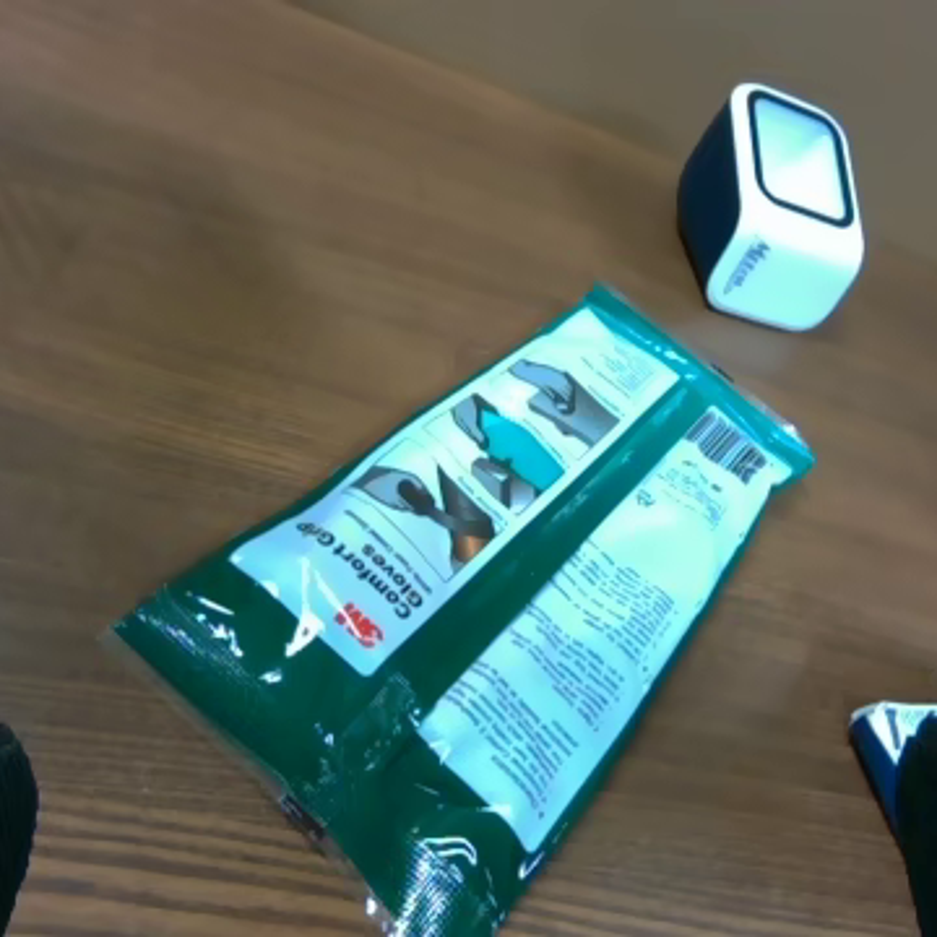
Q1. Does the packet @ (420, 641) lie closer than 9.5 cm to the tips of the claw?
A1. no

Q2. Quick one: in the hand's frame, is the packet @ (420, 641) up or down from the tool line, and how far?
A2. 9.4 cm down

